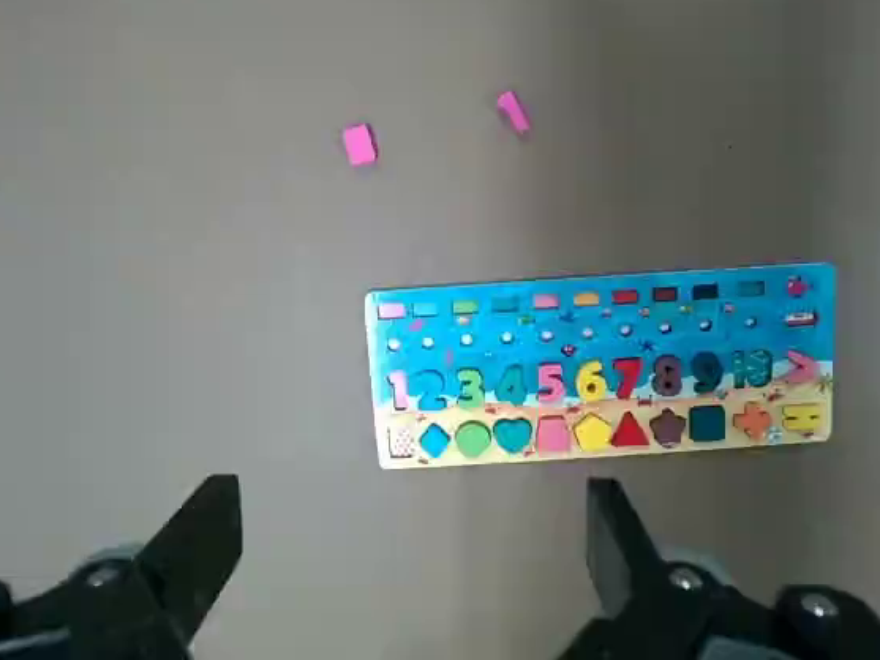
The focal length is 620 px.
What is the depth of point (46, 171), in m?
0.58
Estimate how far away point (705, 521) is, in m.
0.62
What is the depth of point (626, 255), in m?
0.58
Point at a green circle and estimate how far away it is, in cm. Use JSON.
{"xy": [473, 438], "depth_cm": 60.6}
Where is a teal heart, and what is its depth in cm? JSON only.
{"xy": [512, 435], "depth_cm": 60.5}
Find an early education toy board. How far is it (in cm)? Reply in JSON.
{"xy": [676, 360], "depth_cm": 59.6}
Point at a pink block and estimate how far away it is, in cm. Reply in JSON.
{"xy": [361, 146], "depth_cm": 56.6}
